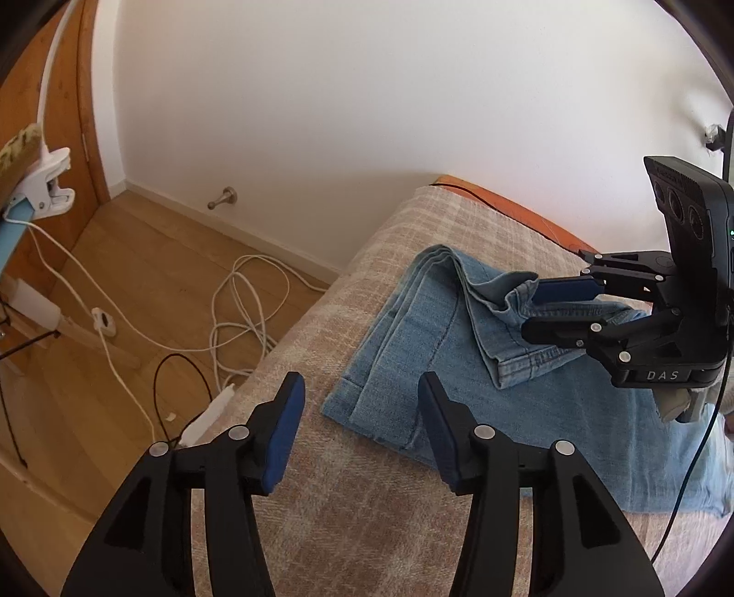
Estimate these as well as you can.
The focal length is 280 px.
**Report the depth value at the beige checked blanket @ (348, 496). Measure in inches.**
Somewhere near 4.0 inches.

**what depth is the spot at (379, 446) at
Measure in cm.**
11.9 centimetres, roughly.

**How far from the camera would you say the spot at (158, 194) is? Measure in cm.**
76.0 centimetres or so.

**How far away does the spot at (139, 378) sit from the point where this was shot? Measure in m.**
It's about 0.439 metres away.

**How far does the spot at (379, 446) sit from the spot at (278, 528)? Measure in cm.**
Roughly 6.0 centimetres.

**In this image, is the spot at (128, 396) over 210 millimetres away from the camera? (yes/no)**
yes

